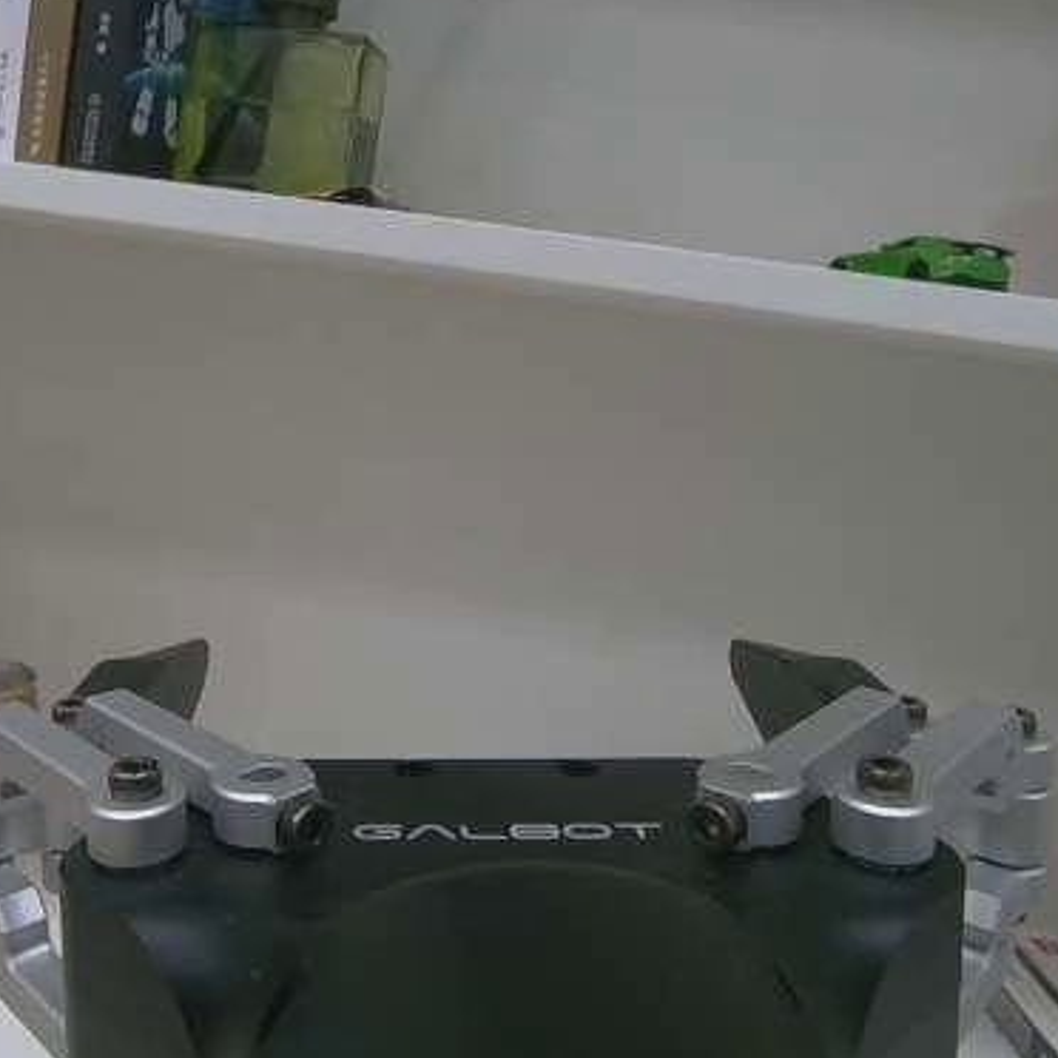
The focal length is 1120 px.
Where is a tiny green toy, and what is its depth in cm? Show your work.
Location: (937, 260)
Edges: (870, 251), (1011, 269)
Size in pixels = √((1011 - 870)² + (269 - 251)²) = 142 px
Physical size ≈ 5.4 cm
Depth = focal length × physical size / size in pixels = 1120 × 5.4 / 142 = 42.6 cm
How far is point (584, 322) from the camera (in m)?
0.643
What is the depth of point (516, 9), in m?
0.636
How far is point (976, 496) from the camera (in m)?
0.623
